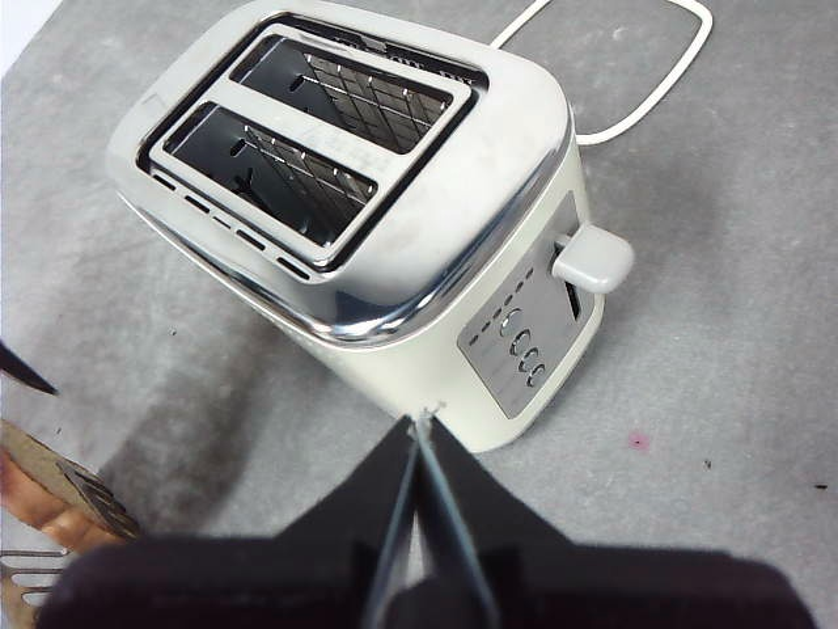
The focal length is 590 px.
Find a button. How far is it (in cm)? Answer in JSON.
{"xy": [512, 323], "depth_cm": 26.3}
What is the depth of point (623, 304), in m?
0.384
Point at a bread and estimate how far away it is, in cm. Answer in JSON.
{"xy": [39, 493], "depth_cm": 30.7}
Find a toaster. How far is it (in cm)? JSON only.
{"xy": [392, 197], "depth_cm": 24.3}
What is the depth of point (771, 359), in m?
0.339
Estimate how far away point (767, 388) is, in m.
0.333
